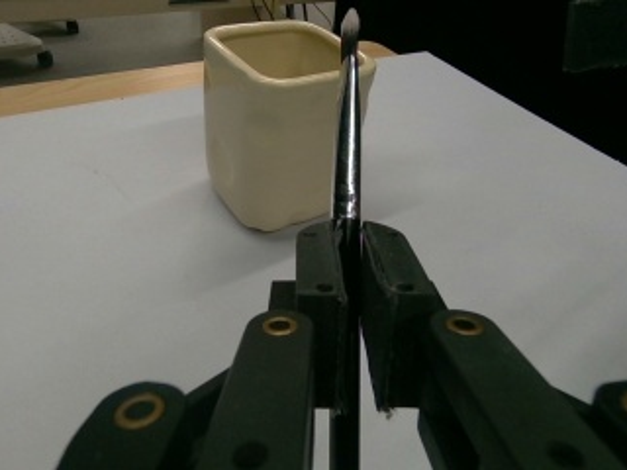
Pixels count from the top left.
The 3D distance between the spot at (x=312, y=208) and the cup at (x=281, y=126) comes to 7.5 cm.
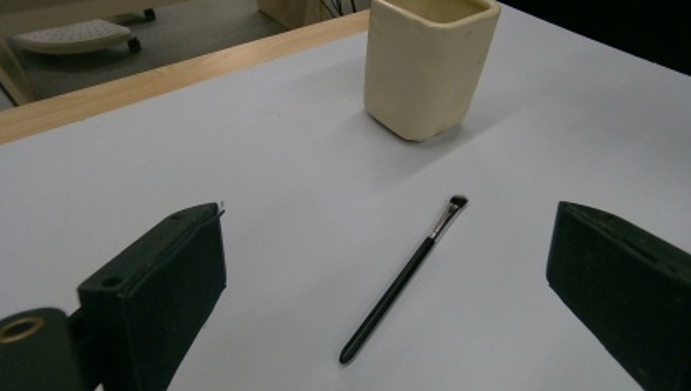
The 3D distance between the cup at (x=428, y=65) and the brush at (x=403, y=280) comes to 15.7 cm.
